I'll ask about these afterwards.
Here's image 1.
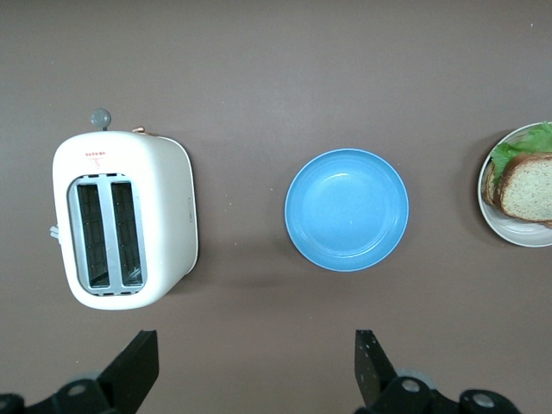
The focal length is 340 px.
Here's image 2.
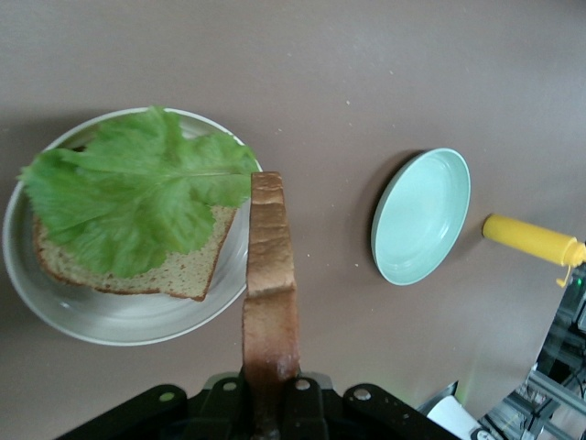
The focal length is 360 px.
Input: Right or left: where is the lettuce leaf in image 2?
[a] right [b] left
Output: b
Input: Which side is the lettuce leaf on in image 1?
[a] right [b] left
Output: a
